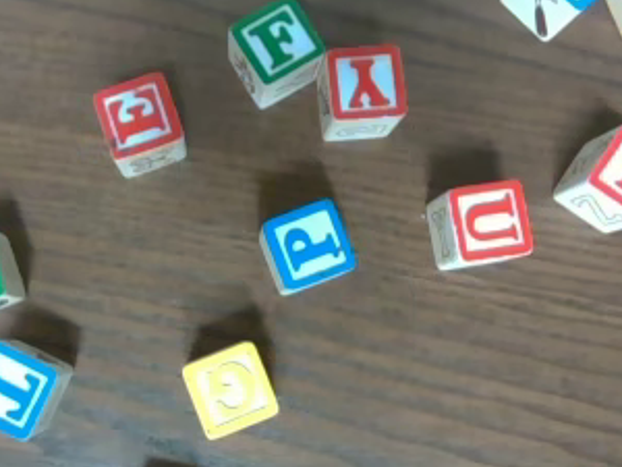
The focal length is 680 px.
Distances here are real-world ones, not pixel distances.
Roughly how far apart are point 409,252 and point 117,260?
0.421 feet

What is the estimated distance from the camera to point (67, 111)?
0.294m

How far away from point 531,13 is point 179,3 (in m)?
0.157

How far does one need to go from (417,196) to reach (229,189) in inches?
3.29

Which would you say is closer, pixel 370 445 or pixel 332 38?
pixel 370 445

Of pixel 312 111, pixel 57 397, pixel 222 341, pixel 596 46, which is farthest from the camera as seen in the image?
pixel 596 46

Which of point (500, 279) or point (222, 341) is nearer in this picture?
point (222, 341)

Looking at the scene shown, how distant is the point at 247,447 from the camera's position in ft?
0.929

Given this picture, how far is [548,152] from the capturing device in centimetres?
32.1

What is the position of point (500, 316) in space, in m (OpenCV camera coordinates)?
(0.081, 0.037, 0.307)

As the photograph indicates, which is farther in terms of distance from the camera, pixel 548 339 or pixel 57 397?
pixel 548 339

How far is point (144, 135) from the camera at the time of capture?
26.7cm

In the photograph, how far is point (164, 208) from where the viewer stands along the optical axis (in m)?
0.293

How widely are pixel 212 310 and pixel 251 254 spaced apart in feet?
0.098

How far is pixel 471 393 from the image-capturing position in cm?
30.0

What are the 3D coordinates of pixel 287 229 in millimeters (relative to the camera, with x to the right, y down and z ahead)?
(-10, -1, 269)

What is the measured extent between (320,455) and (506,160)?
0.506ft

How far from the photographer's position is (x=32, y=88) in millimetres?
293

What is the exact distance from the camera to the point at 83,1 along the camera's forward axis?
0.993 ft

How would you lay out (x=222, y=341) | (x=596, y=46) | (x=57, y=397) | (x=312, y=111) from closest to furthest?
(x=57, y=397) → (x=222, y=341) → (x=312, y=111) → (x=596, y=46)

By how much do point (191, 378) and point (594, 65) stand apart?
0.754 feet

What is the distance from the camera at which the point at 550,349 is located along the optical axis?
0.308 meters

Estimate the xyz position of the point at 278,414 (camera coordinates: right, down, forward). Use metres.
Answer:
(-0.014, 0.078, 0.287)
